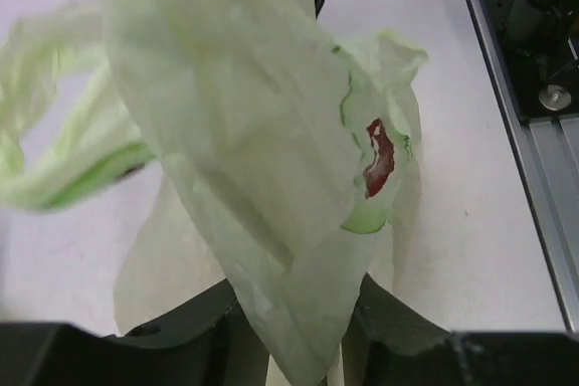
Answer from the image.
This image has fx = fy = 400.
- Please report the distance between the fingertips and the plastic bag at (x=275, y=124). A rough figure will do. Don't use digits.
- three inches
